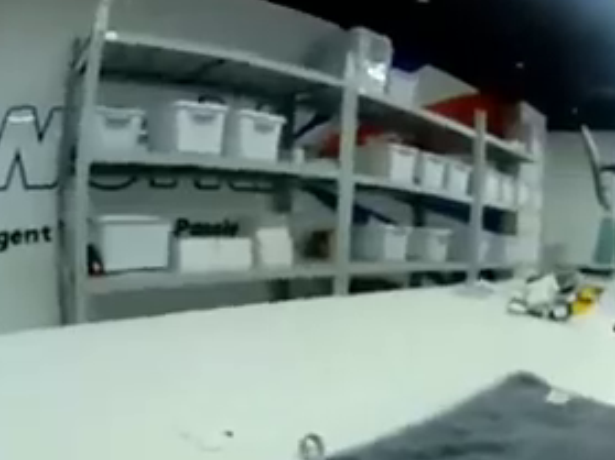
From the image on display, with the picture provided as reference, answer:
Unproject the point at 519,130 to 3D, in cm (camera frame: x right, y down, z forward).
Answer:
(230.0, -120.3, 480.1)

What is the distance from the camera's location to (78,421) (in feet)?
1.368

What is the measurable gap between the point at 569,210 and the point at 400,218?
276.5 centimetres

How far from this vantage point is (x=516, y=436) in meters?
0.393

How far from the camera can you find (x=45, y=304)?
2240mm

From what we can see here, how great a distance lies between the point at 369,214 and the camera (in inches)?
152.13

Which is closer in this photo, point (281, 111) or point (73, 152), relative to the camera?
point (73, 152)

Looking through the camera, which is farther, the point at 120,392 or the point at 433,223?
the point at 433,223

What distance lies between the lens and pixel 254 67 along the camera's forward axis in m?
2.393

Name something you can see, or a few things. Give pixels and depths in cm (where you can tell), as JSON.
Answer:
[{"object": "shelving", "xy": [296, 161]}, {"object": "table", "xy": [54, 436], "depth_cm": 37.6}]

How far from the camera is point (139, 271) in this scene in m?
2.227

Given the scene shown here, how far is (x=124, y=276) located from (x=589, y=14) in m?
3.746

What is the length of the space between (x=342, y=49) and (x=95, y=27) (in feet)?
5.400

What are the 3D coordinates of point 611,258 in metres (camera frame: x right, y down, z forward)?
(1.420, 0.068, 1.875)

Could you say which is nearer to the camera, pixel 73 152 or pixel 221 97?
pixel 73 152

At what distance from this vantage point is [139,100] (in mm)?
2529

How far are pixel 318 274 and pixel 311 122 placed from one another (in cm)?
123.2

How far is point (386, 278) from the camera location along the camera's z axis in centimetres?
376.7
